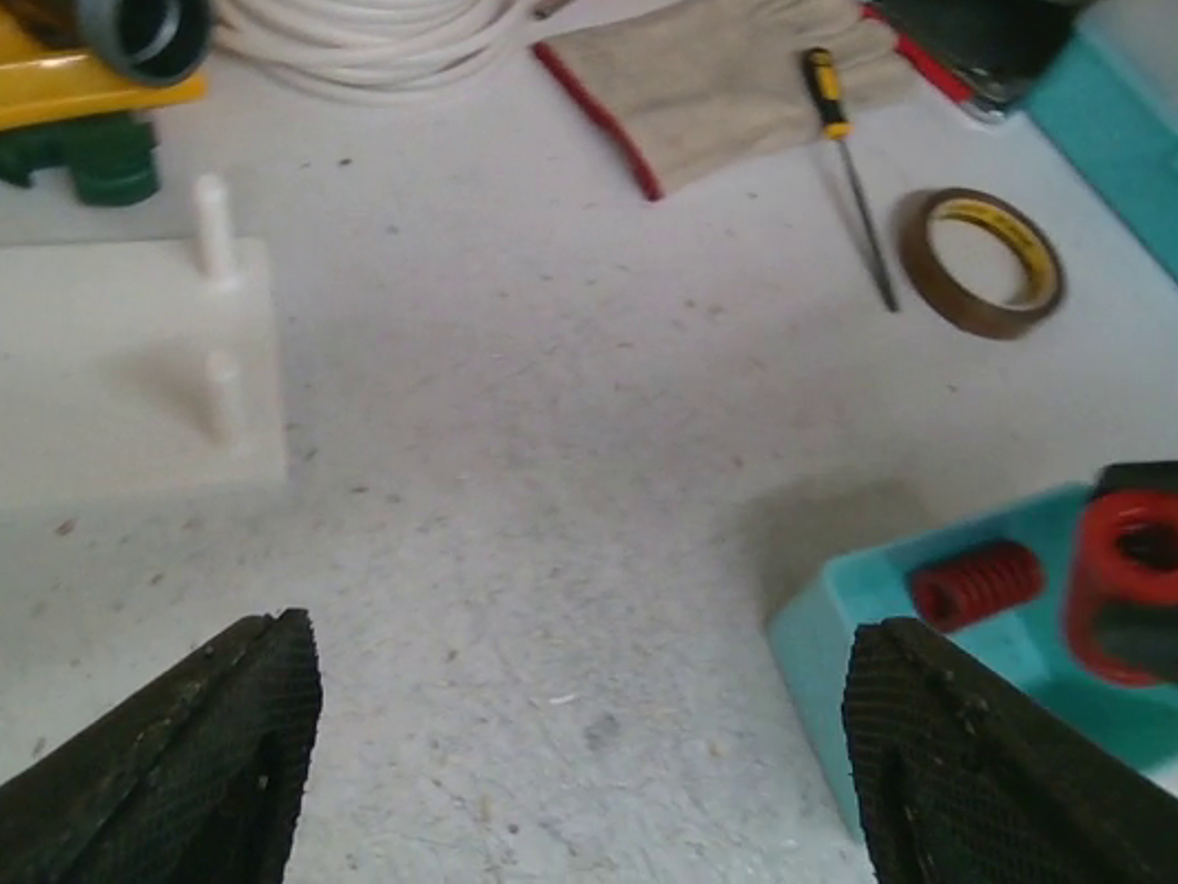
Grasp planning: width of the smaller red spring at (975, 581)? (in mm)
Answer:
about 29 millimetres
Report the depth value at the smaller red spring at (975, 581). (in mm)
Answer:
about 372 millimetres
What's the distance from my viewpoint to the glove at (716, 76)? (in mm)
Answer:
about 532 millimetres
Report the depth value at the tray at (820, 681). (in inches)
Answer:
about 13.2 inches
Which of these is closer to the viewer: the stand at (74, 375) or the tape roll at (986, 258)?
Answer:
the stand
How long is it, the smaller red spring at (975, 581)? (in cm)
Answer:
about 5.9 centimetres
